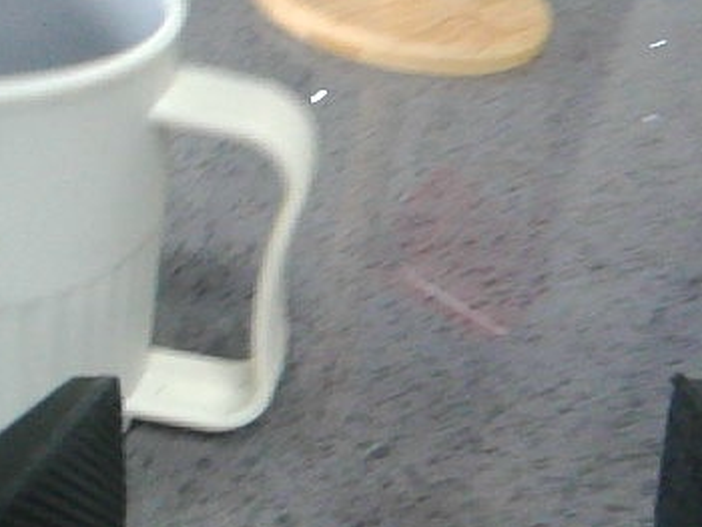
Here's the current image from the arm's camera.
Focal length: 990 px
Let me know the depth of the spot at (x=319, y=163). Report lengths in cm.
approx. 31.9 centimeters
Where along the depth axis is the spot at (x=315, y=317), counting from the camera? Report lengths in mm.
approx. 258 millimeters
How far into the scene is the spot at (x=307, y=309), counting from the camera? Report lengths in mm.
approx. 260 millimeters
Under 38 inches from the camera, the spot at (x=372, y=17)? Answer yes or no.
yes
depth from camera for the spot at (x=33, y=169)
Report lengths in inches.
approx. 5.8 inches
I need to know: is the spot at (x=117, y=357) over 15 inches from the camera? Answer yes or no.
no
